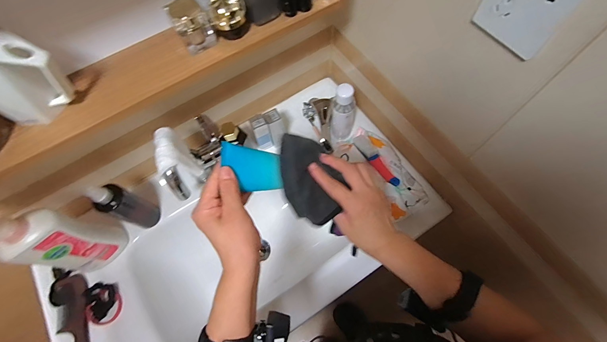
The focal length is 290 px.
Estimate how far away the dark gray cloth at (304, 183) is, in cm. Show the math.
Opposite edges: (283, 134), (336, 215)
Physical span ~ 13.3 cm
Apparent span = sqrt((336 - 283)**2 + (215 - 134)**2) = 97 px
Distance = focal length * physical span / apparent span = 290 * 13.3 / 97 = 39.8 cm
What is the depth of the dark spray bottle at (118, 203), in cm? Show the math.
Opposite edges: (86, 190), (160, 217)
Physical span ~ 16.1 cm
Apparent span = sqrt((160 - 86)**2 + (217 - 190)**2) = 79 px
Distance = focal length * physical span / apparent span = 290 * 16.1 / 79 = 59.1 cm
